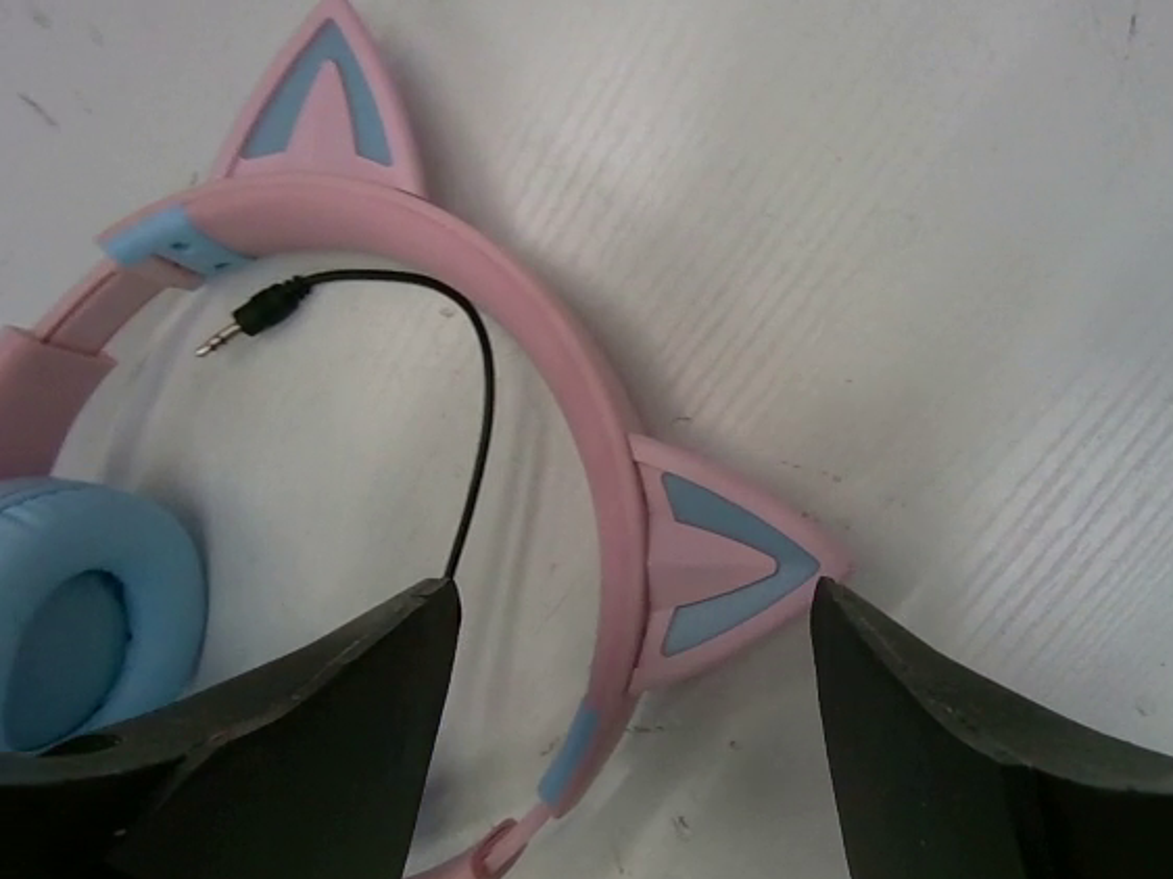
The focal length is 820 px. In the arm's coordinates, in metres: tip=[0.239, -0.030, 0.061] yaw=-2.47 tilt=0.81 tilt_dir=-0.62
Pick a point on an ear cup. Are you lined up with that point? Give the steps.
Ear cup: pixel (105, 610)
Where the gripper would land, going straight down: (676, 575)
Gap right in the picture ≈ -0.152 m
Gap up in the picture ≈ -0.019 m
Picture right, in the arm's axes = (cos(yaw), sin(yaw)) = (cos(-2.47), sin(-2.47)) = (-0.783, -0.622)
Picture up, in the arm's axes = (-sin(yaw), cos(yaw)) = (0.622, -0.783)
Move = gap right · picture right + gap up · picture up = -0.152 · (-0.783, -0.622) + (-0.019) · (0.622, -0.783) = (0.107, 0.109) m
Goal = tip + move = (0.239, -0.030) + (0.107, 0.109) = (0.346, 0.079) m
Length of the move = √(0.107² + 0.109²) = 0.153 m
Lined up (within 0.02 m)? 0.153 ≥ 0.02, so no
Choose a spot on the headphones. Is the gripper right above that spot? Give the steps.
Headphones: pixel (706, 562)
Where the gripper would land, going straight down: (676, 575)
Gap right in the picture ≈ 0.006 m
Gap up in the picture ≈ 0.003 m
Picture right, in the arm's axes = (cos(yaw), sin(yaw)) = (cos(-2.47), sin(-2.47)) = (-0.783, -0.622)
Picture up, in the arm's axes = (-sin(yaw), cos(yaw)) = (0.622, -0.783)
Move = gap right · picture right + gap up · picture up = 0.006 · (-0.783, -0.622) + 0.003 · (0.622, -0.783) = (-0.003, -0.006) m
Goal = tip + move = (0.239, -0.030) + (-0.003, -0.006) = (0.236, -0.036) m
Length of the move = √((-0.003)² + (-0.006)²) = 0.007 m
Lined up (within 0.02 m)? 0.007 < 0.02, so yes
